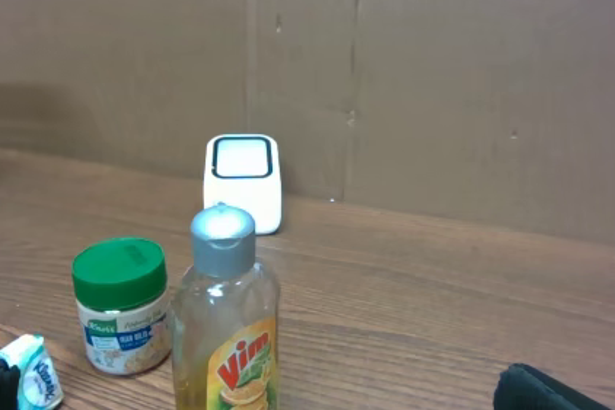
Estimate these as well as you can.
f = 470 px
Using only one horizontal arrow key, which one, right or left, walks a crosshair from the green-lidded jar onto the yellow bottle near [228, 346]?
right
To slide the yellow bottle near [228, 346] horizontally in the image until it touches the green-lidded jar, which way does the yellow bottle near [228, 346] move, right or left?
left
